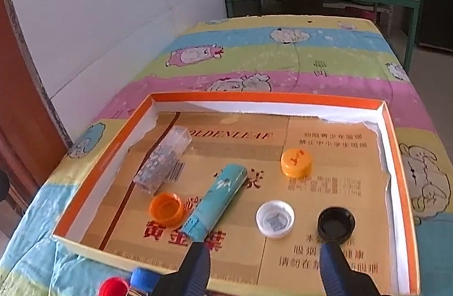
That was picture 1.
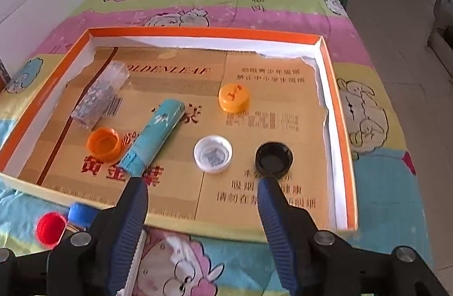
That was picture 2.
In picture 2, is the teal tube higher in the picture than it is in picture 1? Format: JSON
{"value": "yes"}
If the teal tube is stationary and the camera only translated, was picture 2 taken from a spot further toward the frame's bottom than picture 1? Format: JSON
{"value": "yes"}
